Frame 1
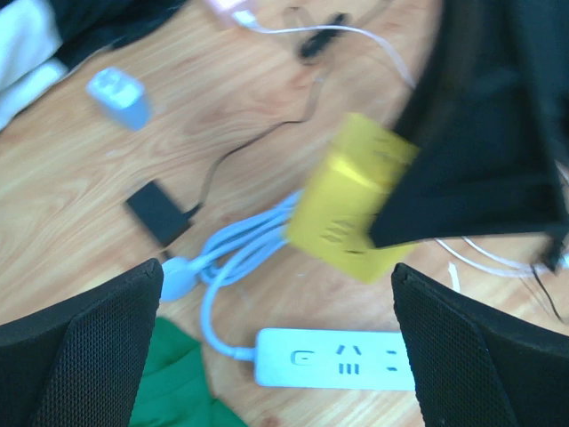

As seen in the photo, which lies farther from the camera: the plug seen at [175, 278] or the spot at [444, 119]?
The plug seen at [175, 278]
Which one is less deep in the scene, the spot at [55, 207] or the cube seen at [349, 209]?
The cube seen at [349, 209]
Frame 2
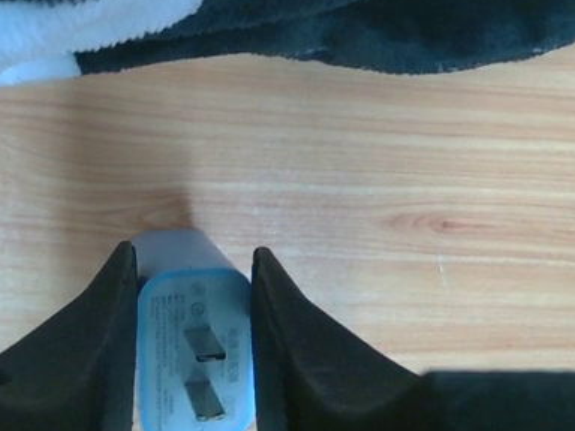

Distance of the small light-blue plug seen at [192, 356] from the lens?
~5.3 inches
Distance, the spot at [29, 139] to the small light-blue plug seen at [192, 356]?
~3.0 inches
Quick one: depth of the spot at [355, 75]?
~7.5 inches
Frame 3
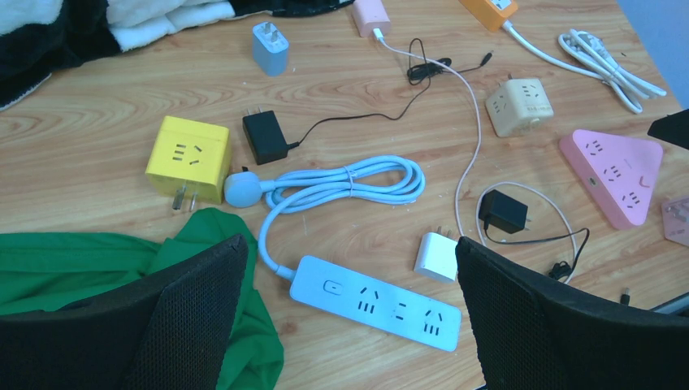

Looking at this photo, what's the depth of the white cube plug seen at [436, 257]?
~14.6 inches
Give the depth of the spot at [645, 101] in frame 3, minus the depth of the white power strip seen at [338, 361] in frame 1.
11.8 inches
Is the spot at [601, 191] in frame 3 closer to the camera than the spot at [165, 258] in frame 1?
No
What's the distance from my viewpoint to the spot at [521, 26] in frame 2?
~7.3 inches
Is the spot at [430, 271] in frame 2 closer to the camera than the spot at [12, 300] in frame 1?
Yes
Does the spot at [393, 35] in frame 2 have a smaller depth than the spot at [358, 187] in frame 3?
Yes
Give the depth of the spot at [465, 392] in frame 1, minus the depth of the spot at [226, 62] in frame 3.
-12.9 inches
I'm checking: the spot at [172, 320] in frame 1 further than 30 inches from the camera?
No
